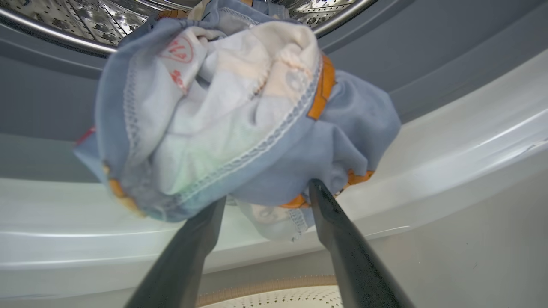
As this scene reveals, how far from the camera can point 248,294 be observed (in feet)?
0.693

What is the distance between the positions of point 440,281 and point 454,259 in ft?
0.170

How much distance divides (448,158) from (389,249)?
12.02 inches

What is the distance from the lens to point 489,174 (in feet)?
0.383

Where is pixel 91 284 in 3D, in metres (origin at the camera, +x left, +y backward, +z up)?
(0.114, -0.123, -0.084)

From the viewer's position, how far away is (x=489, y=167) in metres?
0.115

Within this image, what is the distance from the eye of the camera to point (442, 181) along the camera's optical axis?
127 mm

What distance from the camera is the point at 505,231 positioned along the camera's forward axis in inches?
15.02

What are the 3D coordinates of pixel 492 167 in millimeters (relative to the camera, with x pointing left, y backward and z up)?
(-126, -115, -10)

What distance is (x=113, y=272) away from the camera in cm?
13.1

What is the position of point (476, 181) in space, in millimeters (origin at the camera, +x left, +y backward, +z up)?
(-123, -122, -19)

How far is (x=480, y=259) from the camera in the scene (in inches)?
13.87

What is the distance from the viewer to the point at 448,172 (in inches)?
4.92

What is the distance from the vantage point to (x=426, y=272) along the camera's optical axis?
33.9 centimetres

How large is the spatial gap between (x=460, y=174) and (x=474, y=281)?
37.1 cm
